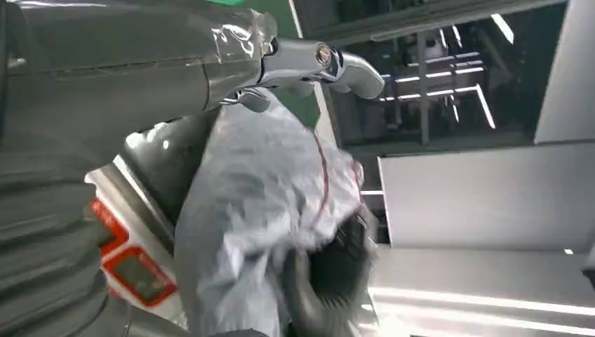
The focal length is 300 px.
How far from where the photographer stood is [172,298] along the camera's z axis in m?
0.255
